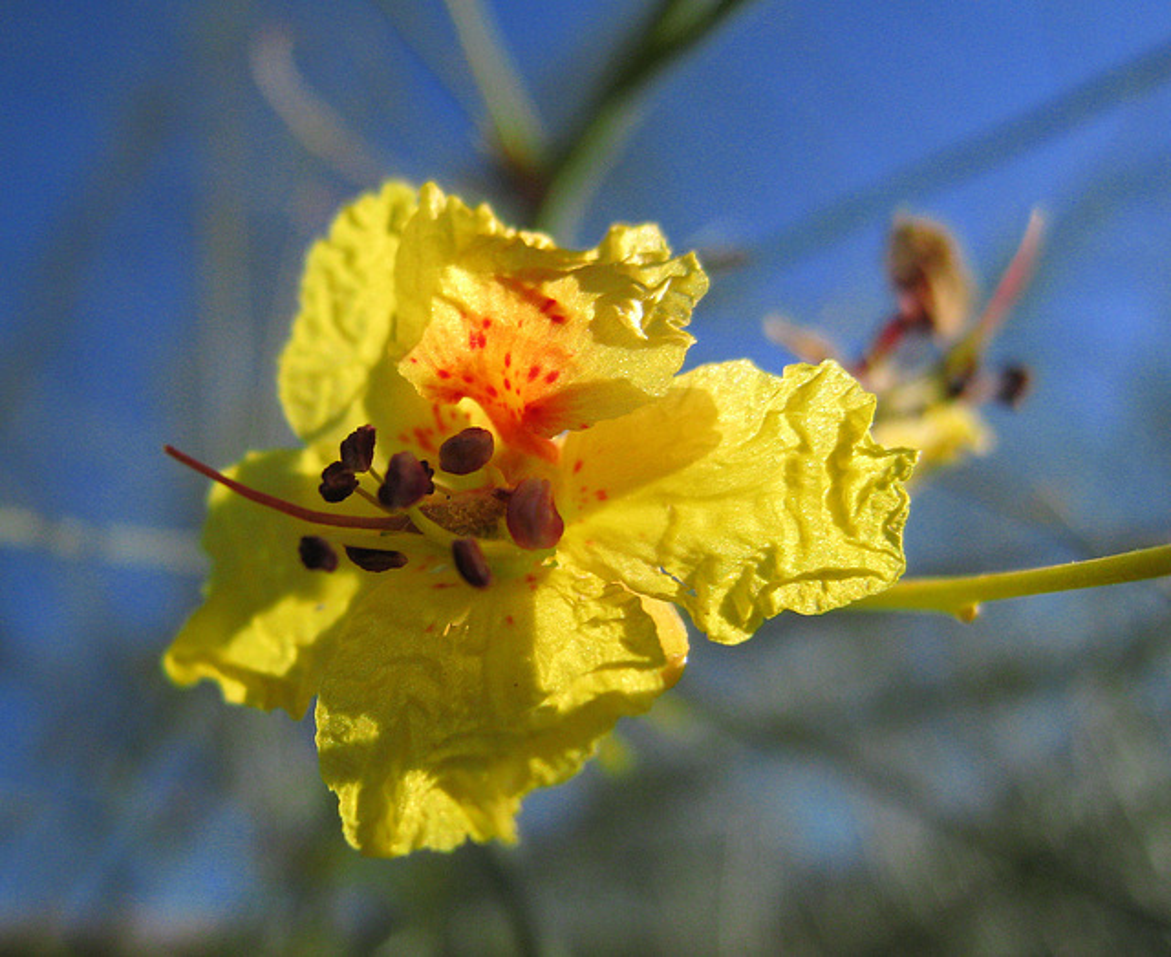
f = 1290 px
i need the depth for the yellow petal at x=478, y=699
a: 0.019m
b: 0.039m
b
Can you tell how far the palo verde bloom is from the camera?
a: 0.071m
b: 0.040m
b
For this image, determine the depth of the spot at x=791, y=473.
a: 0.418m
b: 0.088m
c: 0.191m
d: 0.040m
d
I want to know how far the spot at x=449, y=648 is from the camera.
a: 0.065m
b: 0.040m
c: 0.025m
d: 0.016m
b
